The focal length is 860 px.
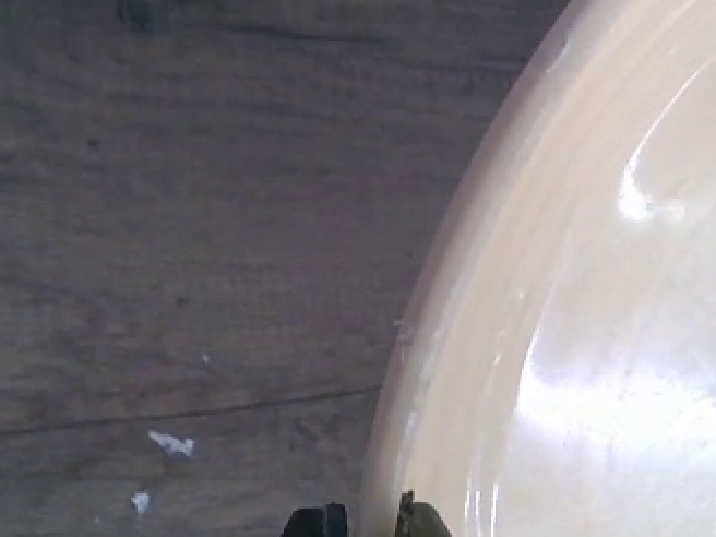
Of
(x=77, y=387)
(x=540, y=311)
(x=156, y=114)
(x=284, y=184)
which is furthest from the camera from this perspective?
(x=284, y=184)

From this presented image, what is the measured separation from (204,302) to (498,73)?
177 millimetres

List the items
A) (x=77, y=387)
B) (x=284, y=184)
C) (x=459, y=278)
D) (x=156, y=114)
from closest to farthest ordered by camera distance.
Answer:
1. (x=459, y=278)
2. (x=77, y=387)
3. (x=156, y=114)
4. (x=284, y=184)

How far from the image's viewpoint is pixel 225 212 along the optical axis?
29.5 centimetres

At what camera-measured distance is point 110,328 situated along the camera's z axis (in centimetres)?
26.7

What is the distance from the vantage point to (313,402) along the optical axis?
0.299m

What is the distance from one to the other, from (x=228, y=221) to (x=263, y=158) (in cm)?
2.8

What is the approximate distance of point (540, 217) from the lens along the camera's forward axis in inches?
3.86

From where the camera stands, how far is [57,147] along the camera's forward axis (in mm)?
269

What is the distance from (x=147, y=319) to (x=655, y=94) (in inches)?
8.05

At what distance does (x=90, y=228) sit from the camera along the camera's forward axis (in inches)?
10.60

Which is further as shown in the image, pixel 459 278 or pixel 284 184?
pixel 284 184

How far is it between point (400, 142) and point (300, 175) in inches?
1.95

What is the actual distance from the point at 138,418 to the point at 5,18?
0.133 metres

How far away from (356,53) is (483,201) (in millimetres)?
269

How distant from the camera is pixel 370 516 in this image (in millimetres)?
83

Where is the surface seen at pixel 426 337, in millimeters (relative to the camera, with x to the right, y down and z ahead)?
(7, 7, 83)

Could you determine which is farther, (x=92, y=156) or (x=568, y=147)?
(x=92, y=156)

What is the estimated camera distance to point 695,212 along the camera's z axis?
0.353 ft

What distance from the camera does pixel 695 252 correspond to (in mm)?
109

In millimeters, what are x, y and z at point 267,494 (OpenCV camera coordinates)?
(-30, 74, 283)

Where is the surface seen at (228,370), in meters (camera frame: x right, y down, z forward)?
(-0.043, 0.033, 0.285)
